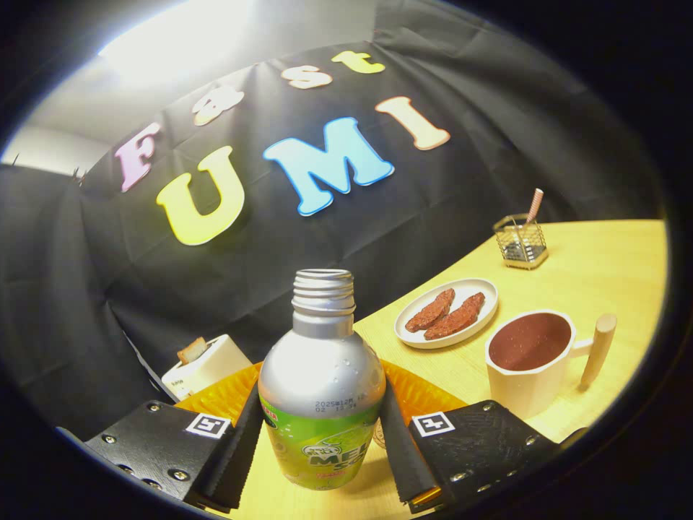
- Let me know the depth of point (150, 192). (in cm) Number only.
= 57.5
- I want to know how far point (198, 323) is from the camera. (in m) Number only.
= 0.588
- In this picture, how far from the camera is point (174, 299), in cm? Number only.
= 57.8
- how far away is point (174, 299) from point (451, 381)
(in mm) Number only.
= 744
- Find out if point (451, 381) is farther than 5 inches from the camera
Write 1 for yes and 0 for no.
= 1
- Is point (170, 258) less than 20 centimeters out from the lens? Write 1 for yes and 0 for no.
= 0
